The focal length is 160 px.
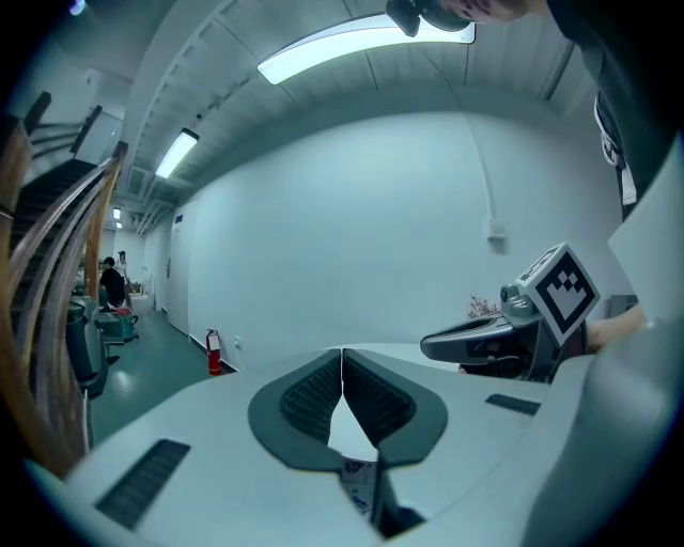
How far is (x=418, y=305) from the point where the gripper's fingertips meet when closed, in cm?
76.6

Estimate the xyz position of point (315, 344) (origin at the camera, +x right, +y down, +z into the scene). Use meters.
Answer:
(-0.164, 0.476, 0.969)

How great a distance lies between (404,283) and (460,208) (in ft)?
1.61

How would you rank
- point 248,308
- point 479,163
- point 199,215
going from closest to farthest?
point 479,163
point 248,308
point 199,215

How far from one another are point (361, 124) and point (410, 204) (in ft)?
2.46

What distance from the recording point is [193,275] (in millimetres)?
1716

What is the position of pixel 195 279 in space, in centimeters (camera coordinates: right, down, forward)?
(-191.6, 12.6, 169.5)

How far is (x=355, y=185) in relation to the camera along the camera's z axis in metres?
0.93

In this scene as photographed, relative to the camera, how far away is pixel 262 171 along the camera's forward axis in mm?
1292

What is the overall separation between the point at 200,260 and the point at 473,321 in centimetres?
245.1

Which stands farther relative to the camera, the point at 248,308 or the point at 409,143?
the point at 248,308

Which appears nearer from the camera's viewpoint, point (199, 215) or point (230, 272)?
point (230, 272)

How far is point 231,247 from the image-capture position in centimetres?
137.8

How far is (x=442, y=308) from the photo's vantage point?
2.349 feet

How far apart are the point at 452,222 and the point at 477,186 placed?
0.27 metres

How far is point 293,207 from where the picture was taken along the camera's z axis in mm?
1103

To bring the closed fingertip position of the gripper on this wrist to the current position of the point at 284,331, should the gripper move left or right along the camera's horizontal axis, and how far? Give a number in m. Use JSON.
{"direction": "left", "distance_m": 0.410}

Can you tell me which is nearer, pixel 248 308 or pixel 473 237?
pixel 473 237

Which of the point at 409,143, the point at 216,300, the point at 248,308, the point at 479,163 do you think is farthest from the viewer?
the point at 216,300

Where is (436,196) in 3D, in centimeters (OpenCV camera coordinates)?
(50.4, -39.3, 74.8)

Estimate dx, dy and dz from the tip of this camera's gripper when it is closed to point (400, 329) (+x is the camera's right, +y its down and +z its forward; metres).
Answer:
(0.296, 0.259, 0.679)

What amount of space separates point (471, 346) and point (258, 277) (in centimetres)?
133.1

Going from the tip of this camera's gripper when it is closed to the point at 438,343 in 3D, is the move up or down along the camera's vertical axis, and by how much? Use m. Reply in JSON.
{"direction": "down", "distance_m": 0.028}

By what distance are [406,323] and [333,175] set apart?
1.00m

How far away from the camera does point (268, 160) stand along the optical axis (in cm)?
127.4

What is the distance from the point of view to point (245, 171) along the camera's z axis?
141.4 centimetres

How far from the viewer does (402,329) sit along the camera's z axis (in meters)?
0.78
